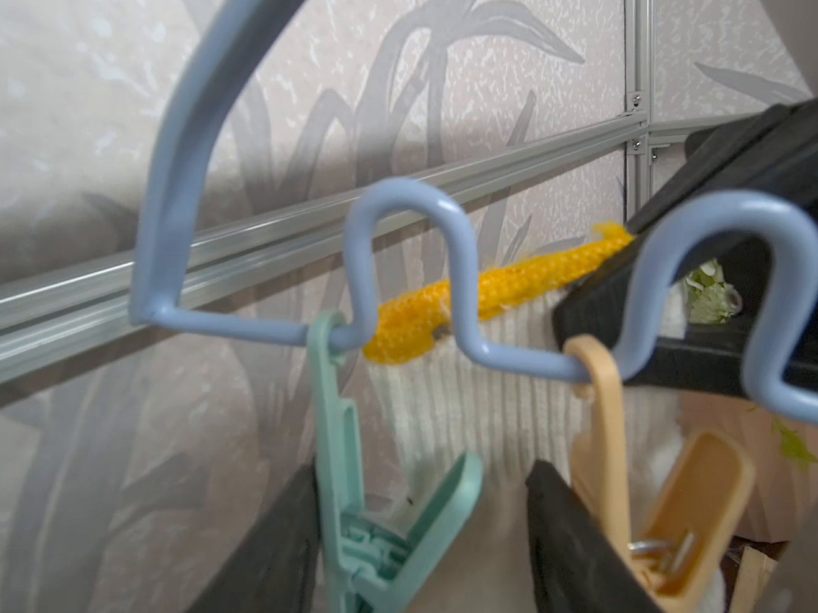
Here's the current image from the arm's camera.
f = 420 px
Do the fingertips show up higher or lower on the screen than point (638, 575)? higher
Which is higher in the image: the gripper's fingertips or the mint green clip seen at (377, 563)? the gripper's fingertips
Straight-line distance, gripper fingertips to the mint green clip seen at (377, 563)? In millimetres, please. 17
